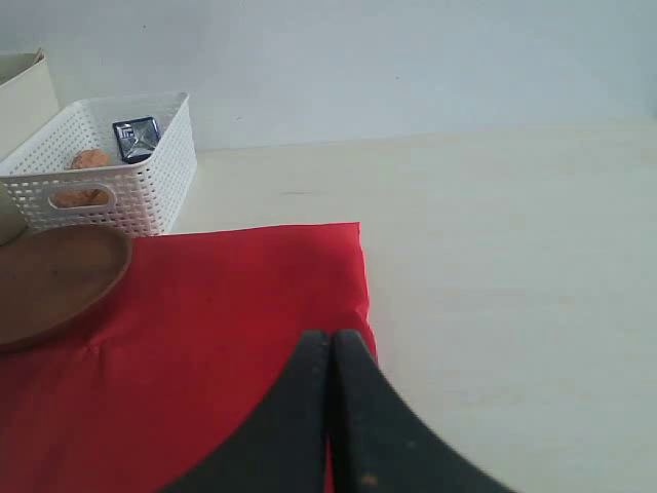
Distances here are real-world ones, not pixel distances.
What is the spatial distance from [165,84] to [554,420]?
56.7cm

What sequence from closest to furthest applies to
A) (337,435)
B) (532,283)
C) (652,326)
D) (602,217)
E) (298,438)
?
(298,438), (337,435), (652,326), (532,283), (602,217)

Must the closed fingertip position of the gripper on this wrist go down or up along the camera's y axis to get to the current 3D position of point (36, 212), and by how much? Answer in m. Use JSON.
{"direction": "up", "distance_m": 0.046}

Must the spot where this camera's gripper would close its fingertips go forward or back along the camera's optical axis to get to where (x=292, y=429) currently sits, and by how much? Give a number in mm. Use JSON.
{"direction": "back", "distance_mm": 45}

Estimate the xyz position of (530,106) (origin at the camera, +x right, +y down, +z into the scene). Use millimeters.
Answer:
(267, -156, 667)

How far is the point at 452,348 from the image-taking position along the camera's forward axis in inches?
14.14

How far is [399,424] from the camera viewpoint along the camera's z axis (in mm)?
78

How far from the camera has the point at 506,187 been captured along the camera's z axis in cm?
54.7

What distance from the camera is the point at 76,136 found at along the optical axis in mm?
617

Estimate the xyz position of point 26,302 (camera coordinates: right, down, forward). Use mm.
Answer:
(-247, 63, 420)

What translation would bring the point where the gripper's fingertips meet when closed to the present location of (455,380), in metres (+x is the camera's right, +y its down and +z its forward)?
(0.084, 0.069, 0.216)

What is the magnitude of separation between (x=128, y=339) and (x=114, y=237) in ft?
0.40

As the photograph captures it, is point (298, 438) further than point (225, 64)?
No

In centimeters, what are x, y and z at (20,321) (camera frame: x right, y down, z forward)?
(-24.0, 7.5, 40.0)

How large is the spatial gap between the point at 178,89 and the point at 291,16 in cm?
17.2

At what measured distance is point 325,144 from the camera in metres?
0.68

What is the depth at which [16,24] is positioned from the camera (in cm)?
60.8

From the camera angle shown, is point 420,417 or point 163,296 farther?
point 163,296

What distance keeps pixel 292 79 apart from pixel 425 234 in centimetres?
28.8

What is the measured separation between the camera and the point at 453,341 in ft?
1.20

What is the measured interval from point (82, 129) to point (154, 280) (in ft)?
1.00

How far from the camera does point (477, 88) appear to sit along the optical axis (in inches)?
25.72

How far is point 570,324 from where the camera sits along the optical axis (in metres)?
0.37

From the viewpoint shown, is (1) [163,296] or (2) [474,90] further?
(2) [474,90]

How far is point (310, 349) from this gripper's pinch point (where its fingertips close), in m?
0.02

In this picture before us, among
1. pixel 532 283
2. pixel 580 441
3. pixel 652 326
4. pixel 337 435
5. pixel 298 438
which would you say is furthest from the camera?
pixel 532 283

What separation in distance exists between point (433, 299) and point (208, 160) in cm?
38.0
